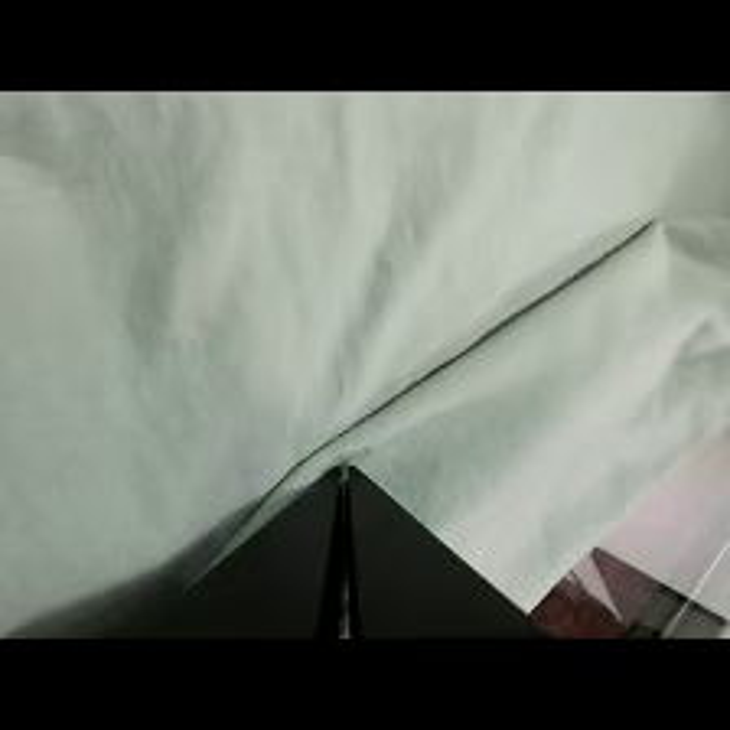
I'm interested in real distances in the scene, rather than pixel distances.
Going straight from point (415, 588) to point (353, 496) covers 3.6cm.
Point (408, 581) appears at a camera distance of 11.9cm.
Of the two, point (415, 588) and point (353, 496), the one nearest the camera is point (415, 588).
Relative to the camera, point (363, 555) sits at a depth of 13.1cm.
From the viewpoint of this photo, point (389, 601) is 11.8cm away.
Taking depth into account, point (363, 555) and point (389, 601) are 1.4cm apart.
The estimated depth of point (24, 588) from the camera is 12.2cm.
